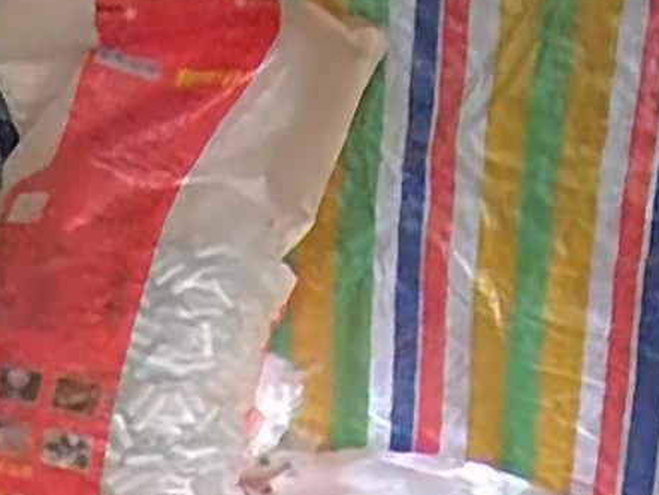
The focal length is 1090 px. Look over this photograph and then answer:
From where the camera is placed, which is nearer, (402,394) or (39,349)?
(39,349)

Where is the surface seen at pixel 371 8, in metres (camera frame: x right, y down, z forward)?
(0.033, -0.190, 0.878)

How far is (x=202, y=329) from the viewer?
884mm

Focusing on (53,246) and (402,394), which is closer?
(53,246)

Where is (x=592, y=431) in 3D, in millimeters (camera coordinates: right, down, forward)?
(245, 171, 1009)

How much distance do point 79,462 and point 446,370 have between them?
0.35 m

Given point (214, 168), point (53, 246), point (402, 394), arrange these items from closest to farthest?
point (53, 246) → point (214, 168) → point (402, 394)

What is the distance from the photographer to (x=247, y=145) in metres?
0.92

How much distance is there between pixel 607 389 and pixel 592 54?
1.097 ft

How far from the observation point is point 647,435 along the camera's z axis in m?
0.99

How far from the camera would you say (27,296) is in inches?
33.54

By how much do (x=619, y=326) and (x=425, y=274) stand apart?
0.17m

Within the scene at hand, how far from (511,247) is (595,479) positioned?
256mm

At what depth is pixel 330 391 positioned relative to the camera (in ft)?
3.43

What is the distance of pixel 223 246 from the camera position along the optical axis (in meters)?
0.90

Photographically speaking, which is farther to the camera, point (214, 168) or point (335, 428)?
point (335, 428)

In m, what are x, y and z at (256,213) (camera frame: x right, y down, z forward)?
(-0.063, -0.029, 0.935)

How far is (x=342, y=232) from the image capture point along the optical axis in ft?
3.19

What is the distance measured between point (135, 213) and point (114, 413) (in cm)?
16.0

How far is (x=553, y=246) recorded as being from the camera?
0.92 metres

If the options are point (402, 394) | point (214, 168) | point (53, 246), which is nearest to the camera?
point (53, 246)

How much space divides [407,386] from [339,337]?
7.9 centimetres

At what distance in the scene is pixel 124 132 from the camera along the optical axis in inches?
36.62
